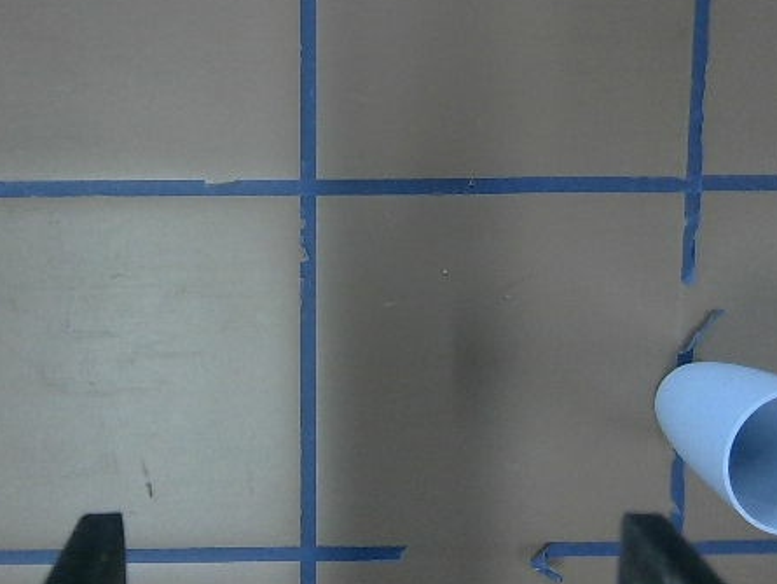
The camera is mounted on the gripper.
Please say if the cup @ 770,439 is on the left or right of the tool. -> right
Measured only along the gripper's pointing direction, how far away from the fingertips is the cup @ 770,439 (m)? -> 0.315 meters
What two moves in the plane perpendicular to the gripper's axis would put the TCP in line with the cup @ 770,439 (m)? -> 0.264 meters to the right; 0.096 meters down
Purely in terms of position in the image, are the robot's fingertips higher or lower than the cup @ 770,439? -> lower
